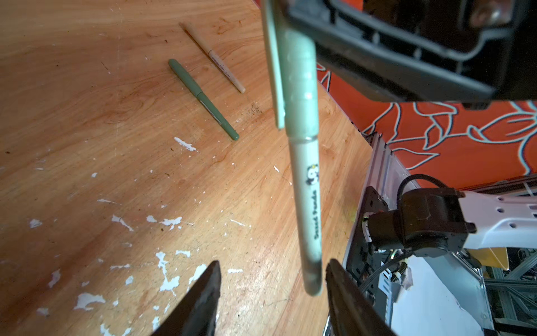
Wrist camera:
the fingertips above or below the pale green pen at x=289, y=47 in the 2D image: Below
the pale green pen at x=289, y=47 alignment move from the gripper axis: Right by 0.006 meters / up by 0.091 meters
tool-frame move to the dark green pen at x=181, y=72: Left by 0.126 meters / up by 0.073 meters / forward by 0.232 meters
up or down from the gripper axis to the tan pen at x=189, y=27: Up
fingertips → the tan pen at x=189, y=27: 0.364 meters
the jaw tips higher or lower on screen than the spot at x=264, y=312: Higher
